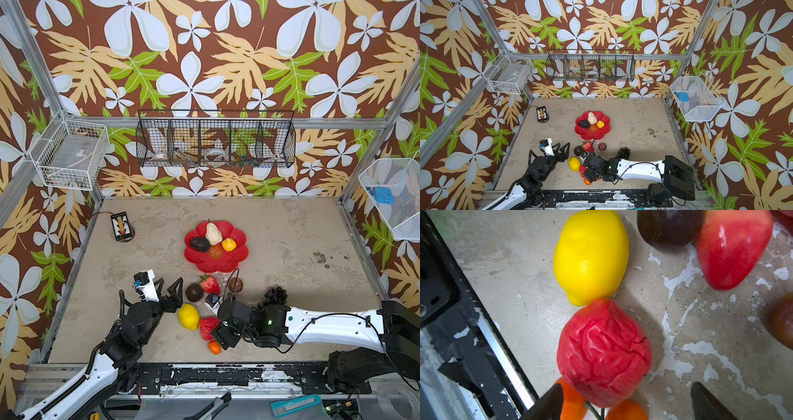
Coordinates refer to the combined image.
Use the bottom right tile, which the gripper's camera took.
> Figure out the distance from the fingertips to the apple at column 604, row 351. A rough figure will do.
1 in
